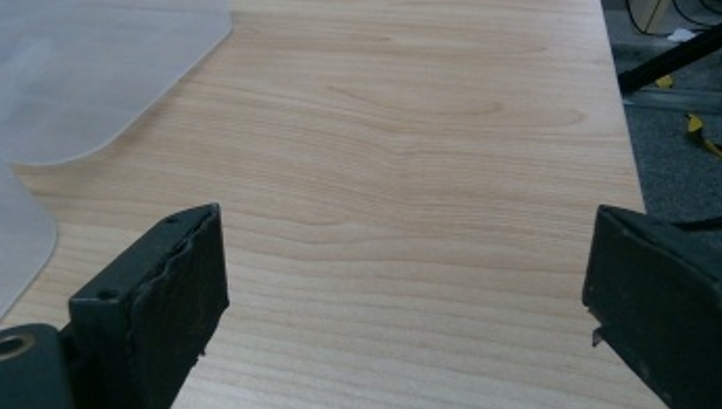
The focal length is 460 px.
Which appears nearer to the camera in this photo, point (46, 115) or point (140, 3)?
point (46, 115)

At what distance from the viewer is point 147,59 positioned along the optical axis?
24.5 centimetres

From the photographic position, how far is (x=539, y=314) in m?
0.171

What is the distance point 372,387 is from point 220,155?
14.3 centimetres

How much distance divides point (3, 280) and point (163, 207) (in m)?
0.068

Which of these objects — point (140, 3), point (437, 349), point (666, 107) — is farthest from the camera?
point (666, 107)

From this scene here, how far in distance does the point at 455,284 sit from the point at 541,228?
4.8 centimetres

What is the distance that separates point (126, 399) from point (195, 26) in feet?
0.855

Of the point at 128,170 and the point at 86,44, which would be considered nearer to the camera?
the point at 86,44

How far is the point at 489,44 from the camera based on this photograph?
0.289 m

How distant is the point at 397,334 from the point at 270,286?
0.055m

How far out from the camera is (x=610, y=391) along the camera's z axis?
0.499ft

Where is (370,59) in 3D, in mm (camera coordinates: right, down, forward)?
(6, -92, 287)

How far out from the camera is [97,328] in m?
0.063

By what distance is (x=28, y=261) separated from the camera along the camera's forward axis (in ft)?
0.635

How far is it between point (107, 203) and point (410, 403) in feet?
0.558

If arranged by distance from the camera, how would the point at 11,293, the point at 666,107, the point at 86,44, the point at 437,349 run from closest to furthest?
the point at 437,349 → the point at 11,293 → the point at 86,44 → the point at 666,107

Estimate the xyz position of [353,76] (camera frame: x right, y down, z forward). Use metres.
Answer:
(-0.004, -0.079, 0.276)

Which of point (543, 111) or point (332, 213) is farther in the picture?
point (543, 111)

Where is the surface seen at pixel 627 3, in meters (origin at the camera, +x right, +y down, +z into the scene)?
(0.808, -0.612, 1.350)

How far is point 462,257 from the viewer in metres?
0.190

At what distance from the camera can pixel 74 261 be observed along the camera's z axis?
0.658 feet

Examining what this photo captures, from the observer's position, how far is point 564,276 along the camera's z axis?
18.1 cm
